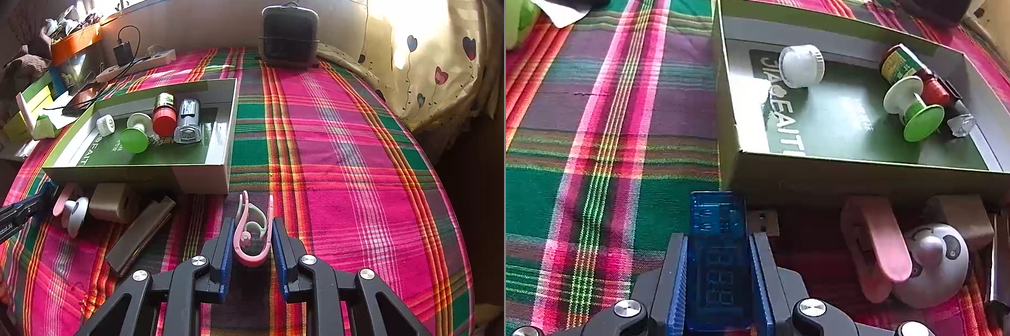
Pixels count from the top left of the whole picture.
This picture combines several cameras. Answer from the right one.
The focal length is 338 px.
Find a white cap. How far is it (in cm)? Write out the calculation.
Pixel: (800, 64)
Edge pixels: (799, 45), (804, 88)
Size in the image = sqrt((804 - 799)**2 + (88 - 45)**2) = 43 px
Actual size ~ 2.7 cm
Depth = focal length * actual size / size in the image = 338 * 2.7 / 43 = 21.2 cm
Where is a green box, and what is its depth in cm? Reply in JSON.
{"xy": [825, 168], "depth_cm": 13.1}
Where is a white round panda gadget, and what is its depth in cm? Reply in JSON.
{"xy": [934, 266], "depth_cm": 12.0}
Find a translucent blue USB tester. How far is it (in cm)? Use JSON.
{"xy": [717, 266], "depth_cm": 11.3}
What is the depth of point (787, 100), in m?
0.20
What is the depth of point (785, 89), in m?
0.21
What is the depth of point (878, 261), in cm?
12.1
